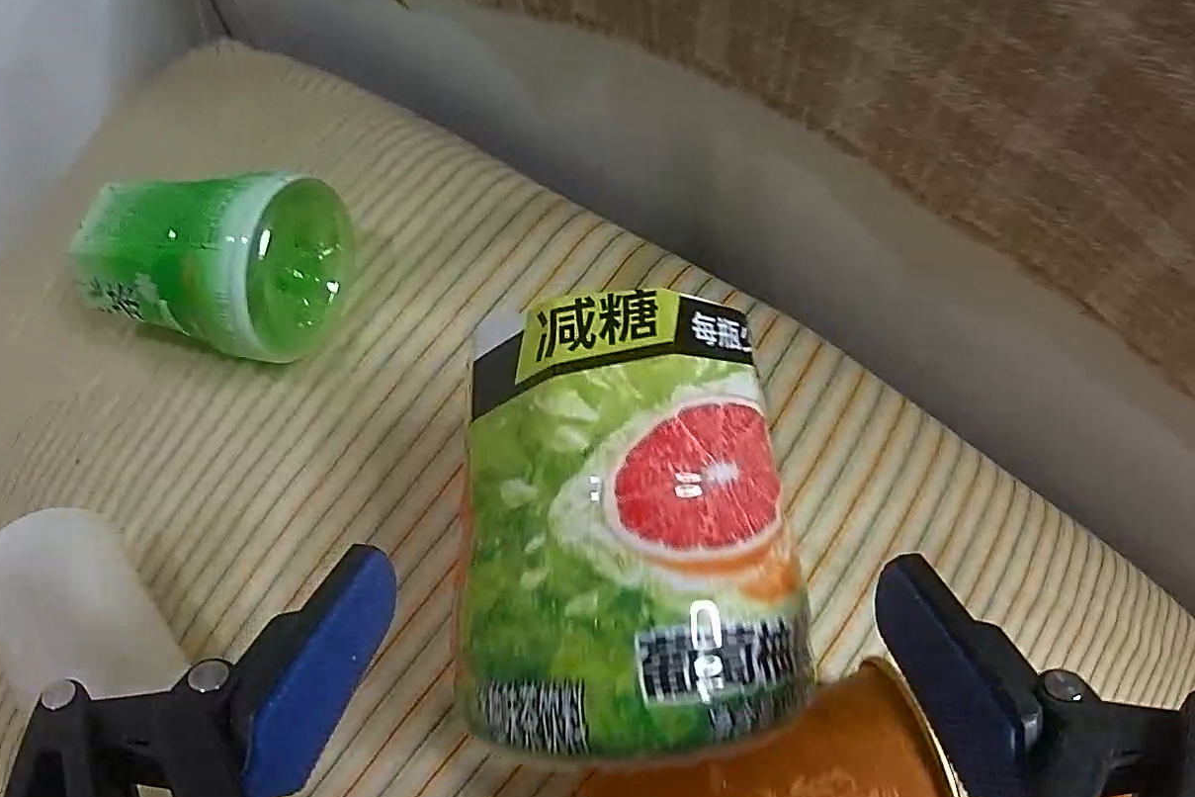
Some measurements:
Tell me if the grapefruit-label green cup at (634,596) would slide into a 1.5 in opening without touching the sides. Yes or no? No.
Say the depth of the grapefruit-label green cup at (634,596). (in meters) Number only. 0.10
